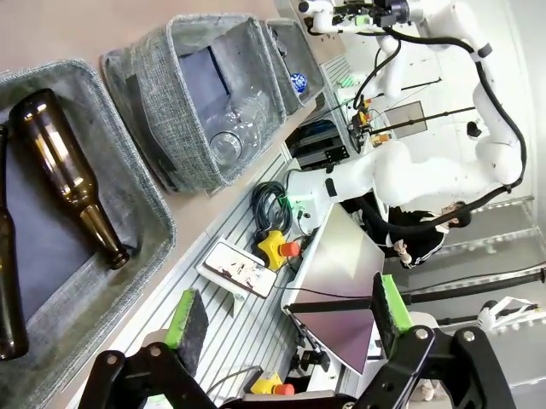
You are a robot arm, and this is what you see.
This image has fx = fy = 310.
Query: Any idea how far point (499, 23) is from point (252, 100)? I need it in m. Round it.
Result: ~3.22 metres
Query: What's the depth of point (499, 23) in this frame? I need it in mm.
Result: 2038 millimetres, roughly.
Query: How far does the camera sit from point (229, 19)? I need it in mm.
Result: The camera is 412 millimetres from point (229, 19).
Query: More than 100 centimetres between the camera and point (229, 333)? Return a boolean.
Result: false
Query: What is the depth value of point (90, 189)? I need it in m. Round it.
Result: Its depth is about 0.26 metres.
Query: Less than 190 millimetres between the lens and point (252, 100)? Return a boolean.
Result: false
